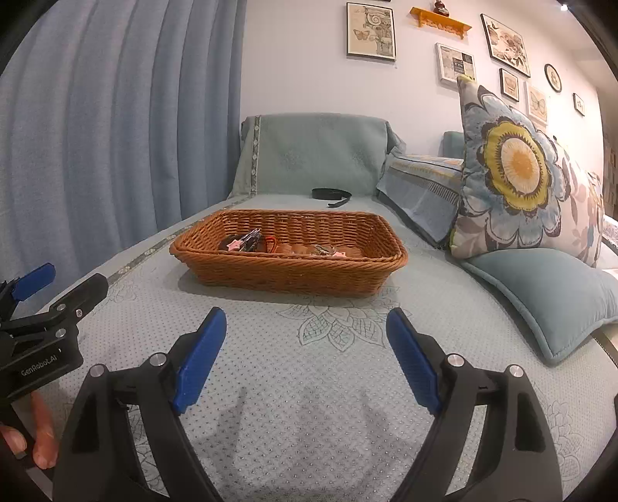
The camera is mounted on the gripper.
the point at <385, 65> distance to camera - 1049 mm
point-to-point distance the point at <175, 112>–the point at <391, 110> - 1139 mm
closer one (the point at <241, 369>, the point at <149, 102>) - The point at <241, 369>
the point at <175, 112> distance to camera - 642 mm
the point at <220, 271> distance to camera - 271 mm
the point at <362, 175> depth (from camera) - 1122 mm
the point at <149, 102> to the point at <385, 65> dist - 1276 mm
